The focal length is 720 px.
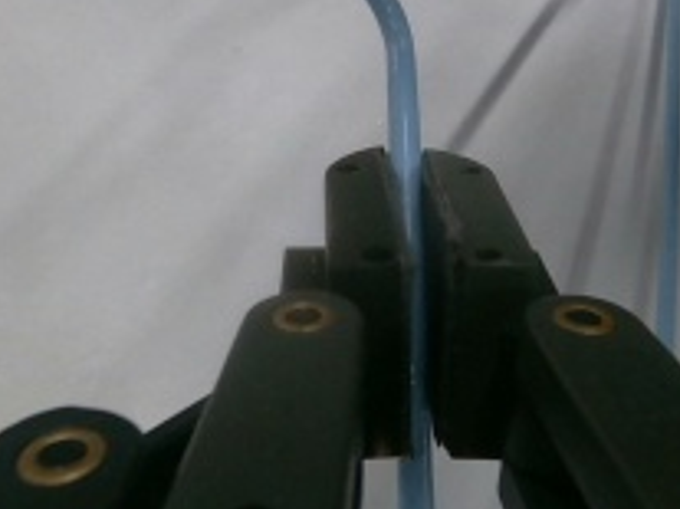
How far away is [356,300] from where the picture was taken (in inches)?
3.49

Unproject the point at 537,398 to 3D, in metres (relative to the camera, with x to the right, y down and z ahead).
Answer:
(0.021, 0.015, 0.075)

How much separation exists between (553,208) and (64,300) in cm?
12.6

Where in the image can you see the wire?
[399, 54]

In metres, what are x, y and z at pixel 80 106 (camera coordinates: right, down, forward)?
(-0.063, -0.036, 0.178)

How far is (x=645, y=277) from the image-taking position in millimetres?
191

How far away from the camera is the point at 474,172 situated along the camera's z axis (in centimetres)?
11.2

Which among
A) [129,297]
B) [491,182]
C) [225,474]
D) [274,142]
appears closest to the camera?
[225,474]

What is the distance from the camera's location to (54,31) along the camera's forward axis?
185mm

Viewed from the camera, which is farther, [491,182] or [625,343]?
[491,182]

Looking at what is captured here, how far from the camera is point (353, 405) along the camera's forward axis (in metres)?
0.067

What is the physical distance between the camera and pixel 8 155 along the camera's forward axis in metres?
0.169

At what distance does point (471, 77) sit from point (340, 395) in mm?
158

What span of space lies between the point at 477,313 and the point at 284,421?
0.032 m

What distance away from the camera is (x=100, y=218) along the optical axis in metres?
0.168

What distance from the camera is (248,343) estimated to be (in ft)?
0.247

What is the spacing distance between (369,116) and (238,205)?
1.78 inches

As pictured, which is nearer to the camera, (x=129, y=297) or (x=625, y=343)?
(x=625, y=343)
